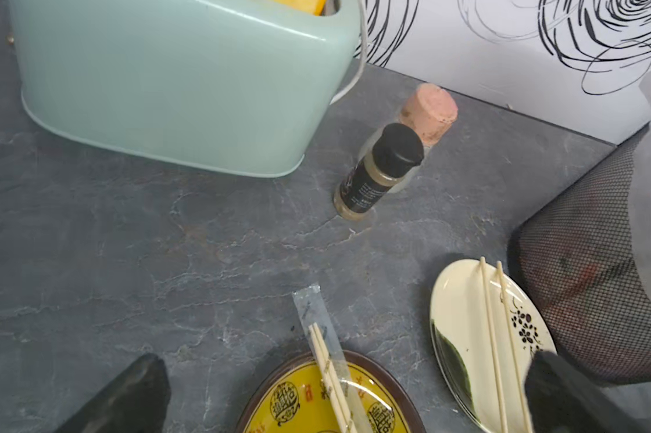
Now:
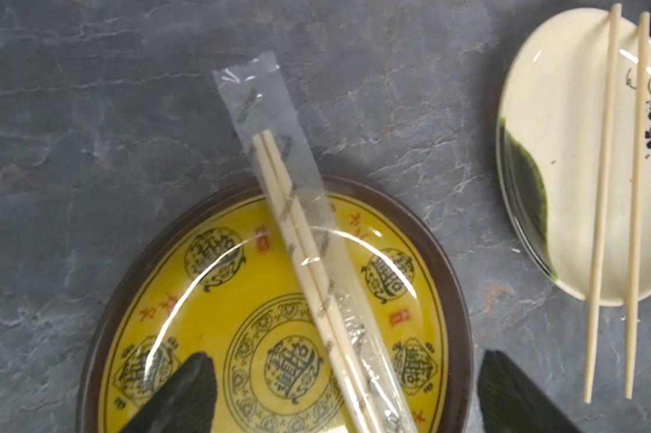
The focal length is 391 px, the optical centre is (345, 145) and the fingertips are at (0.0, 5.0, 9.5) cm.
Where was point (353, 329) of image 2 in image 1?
out of view
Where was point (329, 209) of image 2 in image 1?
[347, 371]
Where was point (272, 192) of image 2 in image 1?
[319, 357]
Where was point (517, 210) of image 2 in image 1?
[451, 380]
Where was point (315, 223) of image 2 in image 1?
[340, 377]
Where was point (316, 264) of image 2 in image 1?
[342, 401]
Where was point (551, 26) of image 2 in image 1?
[451, 268]
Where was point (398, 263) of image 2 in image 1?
[385, 412]
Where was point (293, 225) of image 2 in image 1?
[330, 376]
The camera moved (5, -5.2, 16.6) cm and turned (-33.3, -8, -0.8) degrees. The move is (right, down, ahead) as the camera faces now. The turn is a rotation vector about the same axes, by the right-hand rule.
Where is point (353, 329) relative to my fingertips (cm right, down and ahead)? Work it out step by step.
Same point in image 1: out of view, so can't triangulate
Depth ≈ 15.2 cm
Right of the camera ≈ 0.3 cm
Down from the camera ≈ 6.7 cm
From the fingertips = (right, down, depth) - fingertips = (0.3, 6.7, 15.2) - (0.0, 5.0, 9.5) = (0.3, 1.7, 5.7) cm
Between the fingers? no
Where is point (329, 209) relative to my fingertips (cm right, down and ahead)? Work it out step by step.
Same point in image 1: (347, 371)
Lens distortion: small, but non-square pixels can throw off triangulation
Depth ≈ 15.5 cm
Right of the camera = (x - centre x) · depth / focal length = (329 - 345) · 15.5 / 391 = -0.6 cm
Down from the camera = (y - centre y) · depth / focal length = (209 - 145) · 15.5 / 391 = 2.5 cm
From the fingertips = (right, down, depth) - fingertips = (-0.6, 2.5, 15.5) - (0.0, 5.0, 9.5) = (-0.6, -2.5, 6.0) cm
Between the fingers? no
